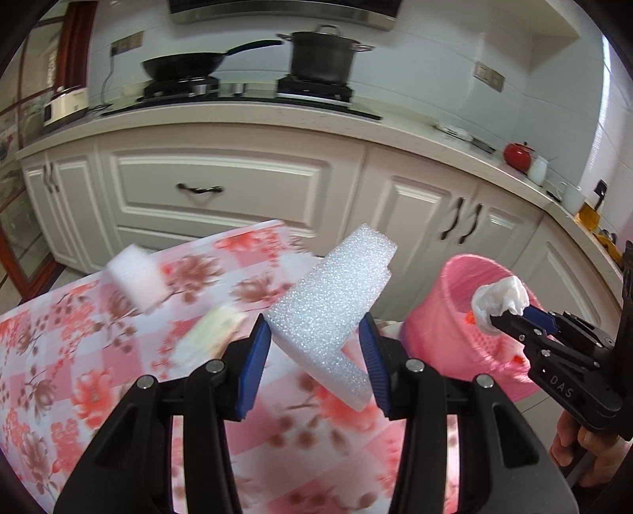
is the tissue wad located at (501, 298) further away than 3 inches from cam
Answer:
Yes.
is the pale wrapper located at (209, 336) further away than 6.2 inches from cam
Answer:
Yes.
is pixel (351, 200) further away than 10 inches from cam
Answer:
Yes.
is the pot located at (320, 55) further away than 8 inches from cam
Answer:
Yes.
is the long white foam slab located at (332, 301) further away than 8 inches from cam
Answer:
No.
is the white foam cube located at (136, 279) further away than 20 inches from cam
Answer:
No.
